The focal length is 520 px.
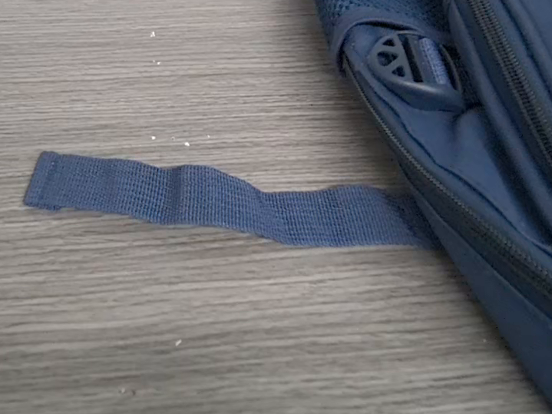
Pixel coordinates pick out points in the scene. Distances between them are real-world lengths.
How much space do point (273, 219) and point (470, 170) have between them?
7.0 centimetres

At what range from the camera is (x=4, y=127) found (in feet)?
0.669

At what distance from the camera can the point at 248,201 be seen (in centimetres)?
20.5

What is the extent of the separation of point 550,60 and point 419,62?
0.043 meters

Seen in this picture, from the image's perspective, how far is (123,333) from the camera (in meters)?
0.166

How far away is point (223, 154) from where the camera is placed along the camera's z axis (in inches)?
8.69

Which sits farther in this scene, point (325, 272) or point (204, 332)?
point (325, 272)

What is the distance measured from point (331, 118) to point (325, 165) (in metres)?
0.028

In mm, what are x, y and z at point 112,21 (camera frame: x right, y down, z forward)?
(-87, -94, 261)

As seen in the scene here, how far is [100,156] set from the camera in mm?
206

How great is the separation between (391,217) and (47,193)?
0.439 ft

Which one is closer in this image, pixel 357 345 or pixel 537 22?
pixel 357 345

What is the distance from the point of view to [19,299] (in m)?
0.162

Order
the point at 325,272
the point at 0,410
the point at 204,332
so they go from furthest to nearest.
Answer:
1. the point at 325,272
2. the point at 204,332
3. the point at 0,410

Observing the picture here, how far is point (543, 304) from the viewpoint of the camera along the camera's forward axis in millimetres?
177

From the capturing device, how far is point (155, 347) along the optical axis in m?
0.166

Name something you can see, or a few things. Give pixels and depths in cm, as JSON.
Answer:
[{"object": "loose strap", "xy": [210, 203], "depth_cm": 19.9}]

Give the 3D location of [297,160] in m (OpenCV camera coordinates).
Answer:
(0.007, -0.019, 0.228)
